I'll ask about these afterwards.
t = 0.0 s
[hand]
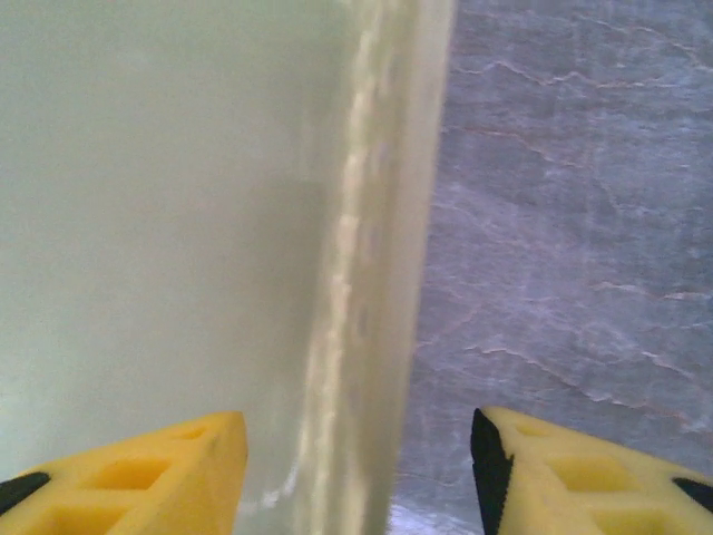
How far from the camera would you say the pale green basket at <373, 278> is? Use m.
Approx. 0.150 meters
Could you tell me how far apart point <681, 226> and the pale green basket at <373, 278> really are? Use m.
Approx. 0.117 meters
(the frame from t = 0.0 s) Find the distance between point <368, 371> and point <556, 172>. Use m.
Approx. 0.096 meters
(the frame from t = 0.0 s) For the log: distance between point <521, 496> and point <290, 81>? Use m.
Approx. 0.129 meters
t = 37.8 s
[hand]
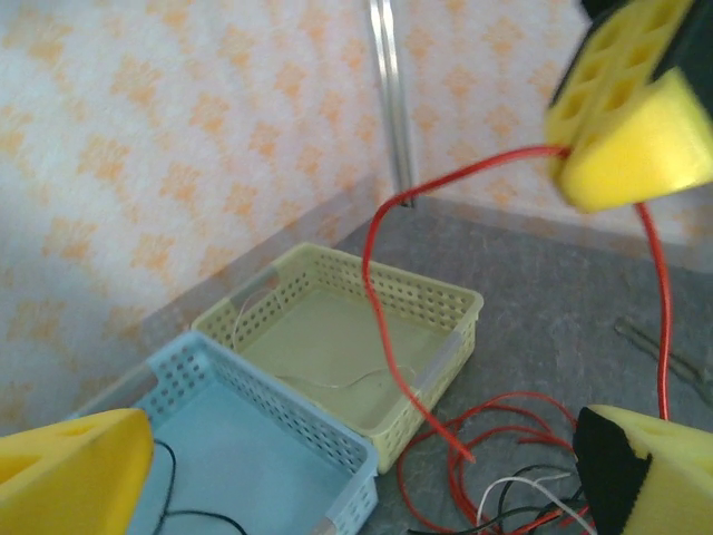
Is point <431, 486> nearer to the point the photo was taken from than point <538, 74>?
Yes
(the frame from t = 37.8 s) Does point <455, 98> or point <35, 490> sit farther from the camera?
Point <455, 98>
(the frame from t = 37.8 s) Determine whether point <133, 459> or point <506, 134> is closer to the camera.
Point <133, 459>
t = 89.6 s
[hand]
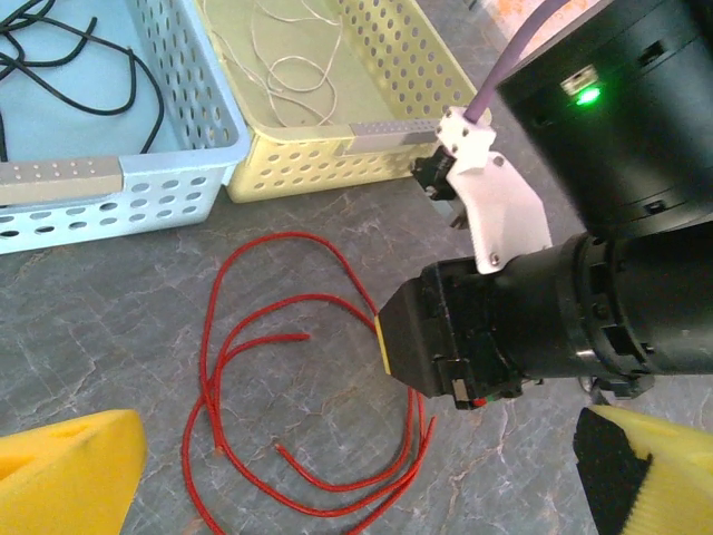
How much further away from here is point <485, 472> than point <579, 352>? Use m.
Approx. 0.136 meters
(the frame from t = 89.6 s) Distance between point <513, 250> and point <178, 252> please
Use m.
Approx. 0.195 meters
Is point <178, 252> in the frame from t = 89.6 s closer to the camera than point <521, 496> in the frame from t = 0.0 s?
No
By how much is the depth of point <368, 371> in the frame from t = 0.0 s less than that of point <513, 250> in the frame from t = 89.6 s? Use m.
0.047 meters
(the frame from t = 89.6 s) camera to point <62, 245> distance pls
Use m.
Approx. 0.244 meters
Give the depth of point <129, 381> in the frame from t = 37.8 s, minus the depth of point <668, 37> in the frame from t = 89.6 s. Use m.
0.377 meters
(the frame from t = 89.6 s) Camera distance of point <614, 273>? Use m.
Approx. 0.148 meters
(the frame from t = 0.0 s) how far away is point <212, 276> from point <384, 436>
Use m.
Approx. 0.083 meters
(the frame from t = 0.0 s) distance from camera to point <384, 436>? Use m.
Approx. 0.157 meters
